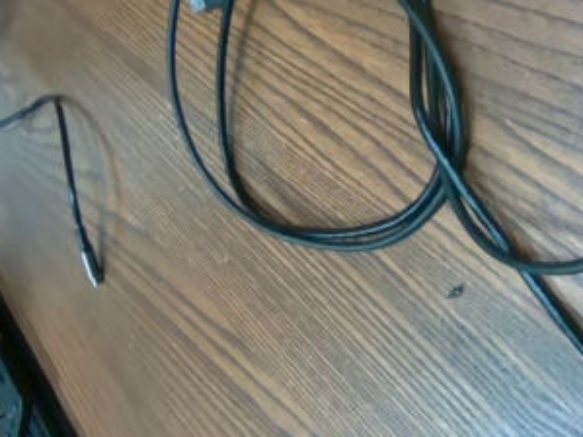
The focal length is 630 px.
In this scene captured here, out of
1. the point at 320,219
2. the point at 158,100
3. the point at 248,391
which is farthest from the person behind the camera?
the point at 158,100

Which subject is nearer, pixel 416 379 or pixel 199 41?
pixel 416 379

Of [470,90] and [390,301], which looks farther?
[390,301]

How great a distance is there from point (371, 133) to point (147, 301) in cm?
20.8

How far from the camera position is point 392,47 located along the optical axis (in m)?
0.250

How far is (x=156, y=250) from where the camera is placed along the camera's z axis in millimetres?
390

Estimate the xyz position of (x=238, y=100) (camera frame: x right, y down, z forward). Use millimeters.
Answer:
(-27, -60, 322)

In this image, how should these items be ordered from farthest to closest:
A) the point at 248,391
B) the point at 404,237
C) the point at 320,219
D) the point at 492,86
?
the point at 248,391 > the point at 320,219 > the point at 404,237 > the point at 492,86

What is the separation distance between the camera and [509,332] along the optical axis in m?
0.222

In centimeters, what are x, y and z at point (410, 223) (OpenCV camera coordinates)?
(4.6, 0.2, 24.7)

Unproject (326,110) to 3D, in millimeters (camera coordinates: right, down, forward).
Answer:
(15, -47, 278)

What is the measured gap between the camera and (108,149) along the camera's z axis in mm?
426

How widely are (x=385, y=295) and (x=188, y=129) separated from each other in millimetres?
135

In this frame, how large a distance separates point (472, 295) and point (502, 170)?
46 millimetres

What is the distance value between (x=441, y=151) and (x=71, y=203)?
33.5cm

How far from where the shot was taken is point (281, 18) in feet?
0.968

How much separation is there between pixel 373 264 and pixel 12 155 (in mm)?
415

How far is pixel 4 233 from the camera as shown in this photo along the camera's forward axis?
585 mm

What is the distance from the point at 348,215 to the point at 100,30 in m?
0.249

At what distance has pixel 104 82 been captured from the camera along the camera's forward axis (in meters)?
0.424

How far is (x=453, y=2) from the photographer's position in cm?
22.9

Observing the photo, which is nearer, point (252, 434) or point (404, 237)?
point (404, 237)

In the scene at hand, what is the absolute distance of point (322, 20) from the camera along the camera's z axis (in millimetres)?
276
